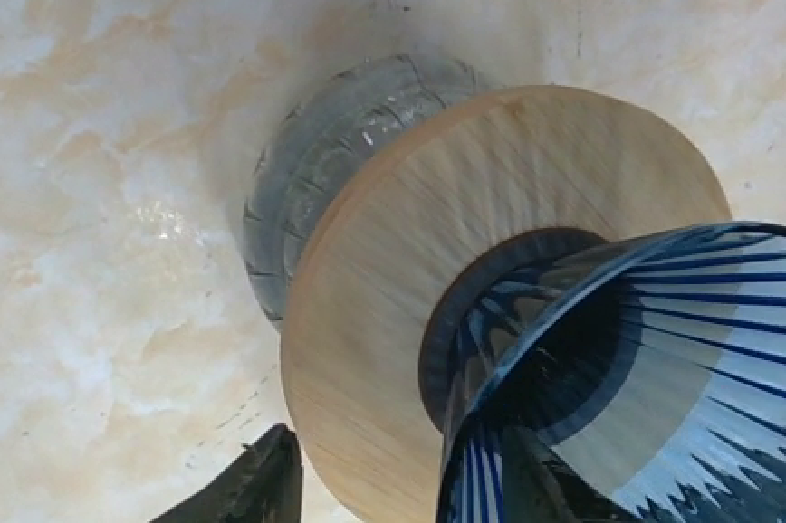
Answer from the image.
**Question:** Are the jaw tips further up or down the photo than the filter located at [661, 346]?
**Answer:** down

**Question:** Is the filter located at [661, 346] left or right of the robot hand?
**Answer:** right

